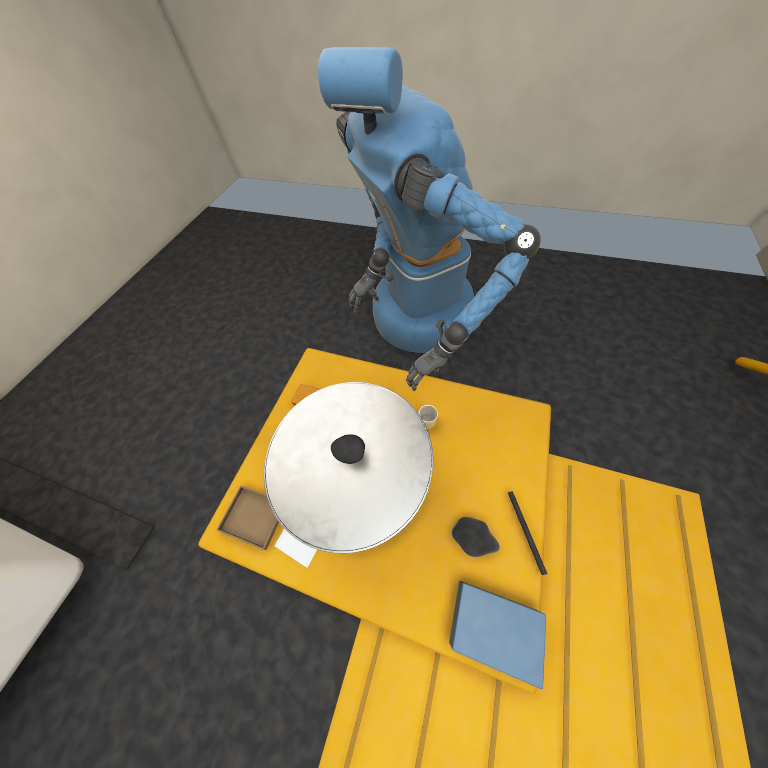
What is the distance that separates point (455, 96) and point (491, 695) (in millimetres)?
2958

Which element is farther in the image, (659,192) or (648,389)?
(659,192)

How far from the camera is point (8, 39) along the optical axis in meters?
1.371

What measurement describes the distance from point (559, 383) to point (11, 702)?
97.05 inches

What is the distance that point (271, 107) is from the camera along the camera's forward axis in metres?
2.182

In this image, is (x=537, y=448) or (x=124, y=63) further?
(x=124, y=63)

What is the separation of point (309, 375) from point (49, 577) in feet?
3.734

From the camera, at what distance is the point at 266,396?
1.515m

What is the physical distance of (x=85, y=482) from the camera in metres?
1.351

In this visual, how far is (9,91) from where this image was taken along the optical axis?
1.408 m

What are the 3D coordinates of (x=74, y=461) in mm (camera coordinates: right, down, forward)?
(-1530, 383, 1409)

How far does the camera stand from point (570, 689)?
89.3cm

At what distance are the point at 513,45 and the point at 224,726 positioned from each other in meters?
3.272

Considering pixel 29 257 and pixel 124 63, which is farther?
pixel 124 63

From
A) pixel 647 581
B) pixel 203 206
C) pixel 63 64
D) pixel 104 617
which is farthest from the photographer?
pixel 203 206

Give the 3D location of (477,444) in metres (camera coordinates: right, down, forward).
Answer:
(0.412, 0.267, 1.256)

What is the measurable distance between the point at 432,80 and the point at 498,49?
38.7 centimetres

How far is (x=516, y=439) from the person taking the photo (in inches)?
49.40

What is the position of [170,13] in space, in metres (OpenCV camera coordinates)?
(-1.428, -2.478, 1.906)

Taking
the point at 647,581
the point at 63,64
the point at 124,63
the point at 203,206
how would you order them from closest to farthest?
1. the point at 647,581
2. the point at 63,64
3. the point at 124,63
4. the point at 203,206

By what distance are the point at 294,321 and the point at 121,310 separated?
1244 millimetres

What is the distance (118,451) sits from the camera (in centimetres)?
141.8

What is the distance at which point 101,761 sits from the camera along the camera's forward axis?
89.5cm
